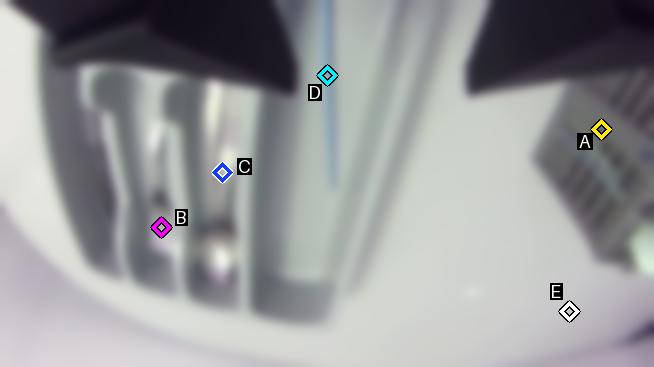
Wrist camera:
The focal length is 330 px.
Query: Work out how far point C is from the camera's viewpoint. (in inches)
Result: 10
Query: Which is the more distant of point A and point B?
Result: point B
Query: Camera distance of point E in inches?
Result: 16
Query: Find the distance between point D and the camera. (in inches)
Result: 8
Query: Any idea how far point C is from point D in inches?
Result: 5
